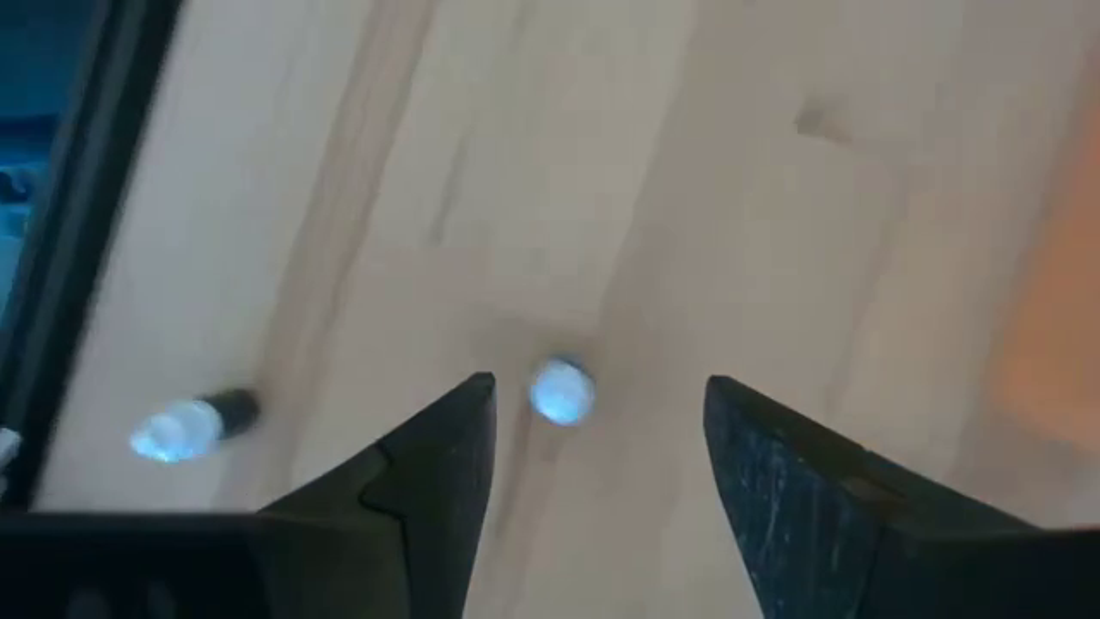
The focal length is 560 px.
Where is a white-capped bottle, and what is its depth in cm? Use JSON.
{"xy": [562, 394], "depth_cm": 17.0}
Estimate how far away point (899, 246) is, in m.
0.205
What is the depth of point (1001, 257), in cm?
20.4
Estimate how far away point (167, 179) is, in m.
0.208
